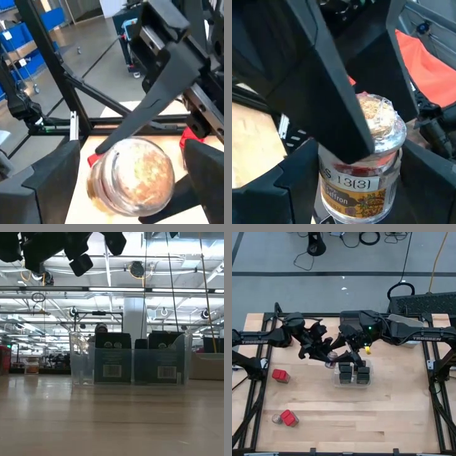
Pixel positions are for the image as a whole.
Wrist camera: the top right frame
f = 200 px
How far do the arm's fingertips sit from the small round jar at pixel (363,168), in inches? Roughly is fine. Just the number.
1

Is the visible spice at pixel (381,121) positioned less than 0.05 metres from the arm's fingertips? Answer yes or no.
Yes.

